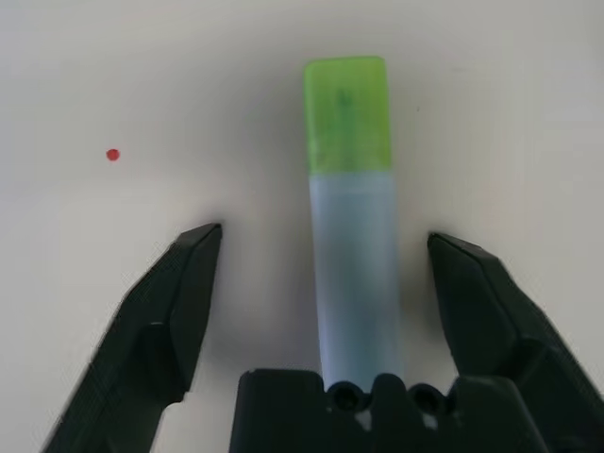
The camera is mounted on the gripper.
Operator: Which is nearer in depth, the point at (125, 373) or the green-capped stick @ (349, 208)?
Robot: the point at (125, 373)
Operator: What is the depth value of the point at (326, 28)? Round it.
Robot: approx. 12 cm
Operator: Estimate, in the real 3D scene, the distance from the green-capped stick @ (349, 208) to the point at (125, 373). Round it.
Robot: approx. 7 cm
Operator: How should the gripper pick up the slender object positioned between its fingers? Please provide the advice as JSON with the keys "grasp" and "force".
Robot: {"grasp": "close the fingers on its two long sides", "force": "gentle"}
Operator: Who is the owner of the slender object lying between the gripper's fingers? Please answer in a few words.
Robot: The photo cannot tell.
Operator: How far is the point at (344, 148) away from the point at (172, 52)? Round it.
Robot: approx. 7 cm
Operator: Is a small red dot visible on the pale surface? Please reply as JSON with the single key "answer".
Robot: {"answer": "yes"}
